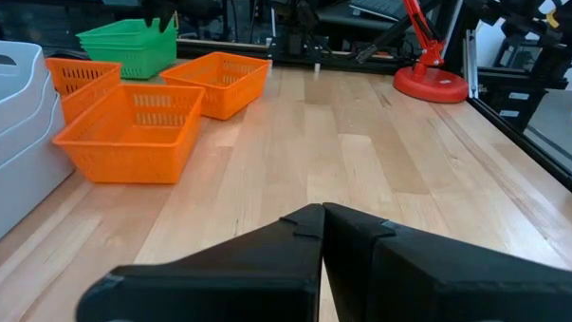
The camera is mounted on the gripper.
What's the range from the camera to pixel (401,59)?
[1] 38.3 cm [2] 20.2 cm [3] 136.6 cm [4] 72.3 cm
4
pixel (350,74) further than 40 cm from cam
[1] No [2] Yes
2
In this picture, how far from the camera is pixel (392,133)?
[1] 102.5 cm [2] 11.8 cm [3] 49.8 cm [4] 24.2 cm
3
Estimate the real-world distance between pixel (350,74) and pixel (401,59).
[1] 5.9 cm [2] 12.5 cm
2
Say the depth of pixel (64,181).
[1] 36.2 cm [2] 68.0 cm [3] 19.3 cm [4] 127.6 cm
1
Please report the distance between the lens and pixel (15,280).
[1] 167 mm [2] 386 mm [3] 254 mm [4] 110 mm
3
